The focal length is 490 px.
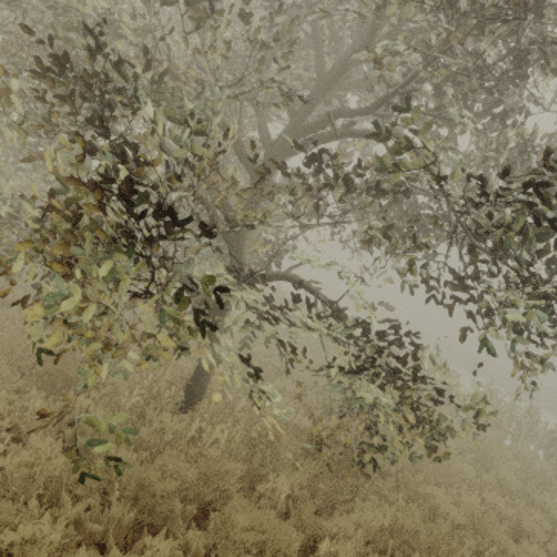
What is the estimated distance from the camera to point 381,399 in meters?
5.36

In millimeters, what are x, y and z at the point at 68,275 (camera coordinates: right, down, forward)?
(-1313, -7, 3315)

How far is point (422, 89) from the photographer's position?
806 centimetres

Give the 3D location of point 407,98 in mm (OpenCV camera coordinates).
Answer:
(1015, -1375, 3787)

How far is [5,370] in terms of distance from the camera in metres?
6.09

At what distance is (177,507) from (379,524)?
2671 mm

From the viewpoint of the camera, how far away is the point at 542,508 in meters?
9.70

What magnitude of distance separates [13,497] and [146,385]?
2814 mm

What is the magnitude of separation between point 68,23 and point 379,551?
23.9 feet

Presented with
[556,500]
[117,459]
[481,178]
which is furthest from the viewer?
[556,500]

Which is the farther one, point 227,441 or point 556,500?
point 556,500

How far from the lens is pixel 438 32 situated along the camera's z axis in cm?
506

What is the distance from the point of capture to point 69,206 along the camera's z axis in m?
4.10

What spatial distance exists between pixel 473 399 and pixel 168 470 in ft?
12.8

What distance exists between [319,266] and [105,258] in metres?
2.59

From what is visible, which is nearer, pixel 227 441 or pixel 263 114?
pixel 227 441

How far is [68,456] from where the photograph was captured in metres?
3.74

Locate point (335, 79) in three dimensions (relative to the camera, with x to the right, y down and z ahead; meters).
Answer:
(0.86, -2.83, 7.17)

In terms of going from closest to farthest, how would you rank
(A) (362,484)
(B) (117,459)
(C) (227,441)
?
(B) (117,459)
(C) (227,441)
(A) (362,484)

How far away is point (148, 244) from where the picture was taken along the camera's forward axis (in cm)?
352

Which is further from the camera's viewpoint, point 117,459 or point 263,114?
point 263,114

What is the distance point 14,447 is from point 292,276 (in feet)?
12.5
